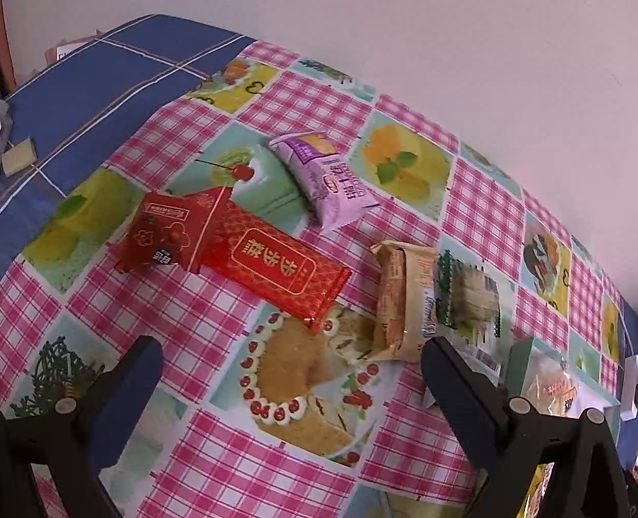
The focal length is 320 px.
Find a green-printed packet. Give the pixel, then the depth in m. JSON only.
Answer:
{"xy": [466, 293], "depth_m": 0.258}

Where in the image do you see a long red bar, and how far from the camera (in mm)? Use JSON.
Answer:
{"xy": [276, 270], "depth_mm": 227}

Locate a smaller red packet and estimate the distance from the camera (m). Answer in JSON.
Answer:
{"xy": [160, 234], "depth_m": 0.177}

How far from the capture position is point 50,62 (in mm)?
426

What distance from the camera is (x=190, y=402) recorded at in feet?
0.588

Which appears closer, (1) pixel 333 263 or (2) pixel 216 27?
(1) pixel 333 263

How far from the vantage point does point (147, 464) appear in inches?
5.91

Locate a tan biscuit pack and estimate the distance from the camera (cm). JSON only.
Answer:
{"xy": [399, 298], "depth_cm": 22.5}

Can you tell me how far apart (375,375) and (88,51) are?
0.558 metres

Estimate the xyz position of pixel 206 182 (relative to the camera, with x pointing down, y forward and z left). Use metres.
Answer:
(-0.066, 0.256, 0.097)

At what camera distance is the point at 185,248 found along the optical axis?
0.172 metres

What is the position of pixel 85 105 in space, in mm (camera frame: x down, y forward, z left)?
(-176, 255, 262)

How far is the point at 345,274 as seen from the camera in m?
0.246

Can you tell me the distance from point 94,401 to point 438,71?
1.437ft

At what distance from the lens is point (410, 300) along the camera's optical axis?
0.220 m

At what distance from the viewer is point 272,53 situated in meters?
0.364

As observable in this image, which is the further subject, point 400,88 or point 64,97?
point 400,88

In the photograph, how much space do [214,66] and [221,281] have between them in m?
0.295

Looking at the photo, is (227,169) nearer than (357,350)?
No

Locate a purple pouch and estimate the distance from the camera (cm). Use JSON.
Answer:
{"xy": [332, 185], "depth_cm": 25.0}

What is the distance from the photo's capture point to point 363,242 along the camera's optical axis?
0.906ft

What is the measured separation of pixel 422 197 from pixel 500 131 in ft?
0.569
